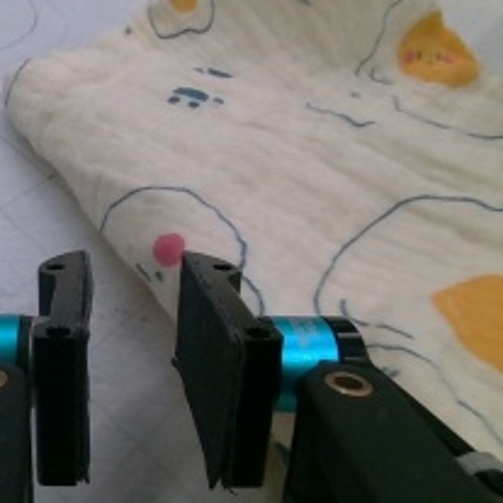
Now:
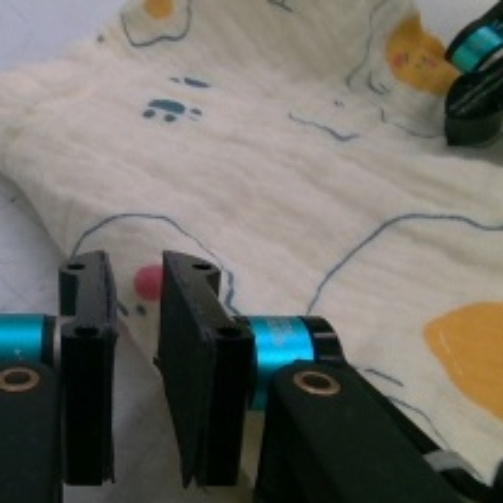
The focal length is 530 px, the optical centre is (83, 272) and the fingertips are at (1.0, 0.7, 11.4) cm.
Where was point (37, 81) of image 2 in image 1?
[68, 67]
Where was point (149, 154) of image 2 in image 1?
[173, 134]
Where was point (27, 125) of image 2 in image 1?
[60, 109]
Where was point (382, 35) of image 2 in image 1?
[397, 31]
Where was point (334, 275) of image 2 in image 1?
[349, 248]
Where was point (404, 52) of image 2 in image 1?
[418, 48]
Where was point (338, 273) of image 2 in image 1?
[353, 246]
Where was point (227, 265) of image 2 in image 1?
[245, 234]
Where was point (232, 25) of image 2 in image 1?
[254, 19]
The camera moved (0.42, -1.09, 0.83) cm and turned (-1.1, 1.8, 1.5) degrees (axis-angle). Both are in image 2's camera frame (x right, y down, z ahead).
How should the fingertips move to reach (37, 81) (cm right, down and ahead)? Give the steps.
Match in image 1: (68, 67)
Lens distortion: small
Corrected for the turn = (68, 67) rotated by (1.1, -1.8, -1.5) degrees = (46, 56)
Shift in y = 56 - 81 = -25 px
Pixels from centre = 56 - 272 = -216 px
Depth = (focal length * move down - pixels from centre * move ahead) / shift = (530 * (-1.09) - (-216) * 0.83) / (-25) = (-577.7 - (-179.28)) / (-25) = -398.42 / (-25) = 15.9 cm
Right of the camera = (x - centre x) * depth / focal length = (37 - 83) * 15.9 / 530 = -1.4 cm
Down from the camera = (y - centre y) * depth / focal length = (81 - 272) * 15.9 / 530 = -5.7 cm
Offset = (right, down, depth) - fingertips = (-1.4, -5.7, 15.9) - (1.0, 0.7, 11.4) = (-2.4, -6.4, 4.5) cm
Is that point where the fingertips would close? no
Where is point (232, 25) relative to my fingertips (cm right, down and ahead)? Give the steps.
Match in image 1: (254, 19)
Lens distortion: small, but there's too little parallax to triangulate reliably
Estimated depth: about 19.4 cm
Right of the camera = (x - centre x) * depth / focal length = (232 - 83) * 19.4 / 530 = 5.5 cm
Down from the camera = (y - centre y) * depth / focal length = (25 - 272) * 19.4 / 530 = -9.0 cm
Offset = (right, down, depth) - fingertips = (5.5, -9.0, 19.4) - (1.0, 0.7, 11.4) = (4.5, -9.7, 8.0) cm
Is that point where the fingertips would close? no
